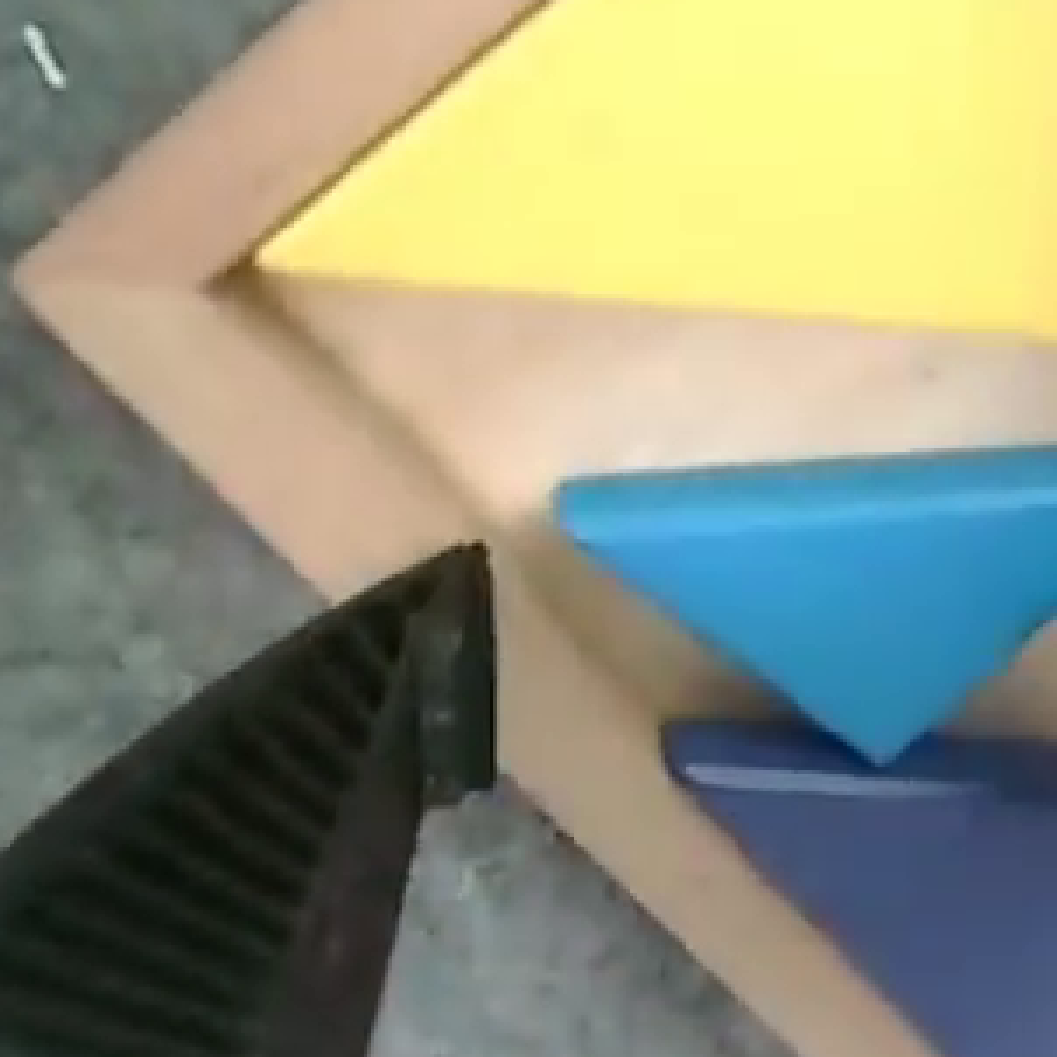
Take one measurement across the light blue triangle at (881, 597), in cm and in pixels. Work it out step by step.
Real size ≈ 2.5 cm
Opposite edges: (872, 459), (893, 753)
Size in the image = √((893 − 872)² + (753 − 459)²) = 295 px
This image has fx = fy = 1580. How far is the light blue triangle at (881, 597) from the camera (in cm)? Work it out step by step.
Distance from the camera = focal length × real size / size in the image = 1580 × 2.5 / 295 = 13.4 cm
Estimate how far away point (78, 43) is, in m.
0.114
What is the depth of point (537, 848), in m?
0.145
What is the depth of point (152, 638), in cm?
13.5
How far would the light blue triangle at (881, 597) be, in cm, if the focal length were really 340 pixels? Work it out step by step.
Distance from the camera = focal length × real size / size in the image = 340 × 2.5 / 295 = 2.9 cm
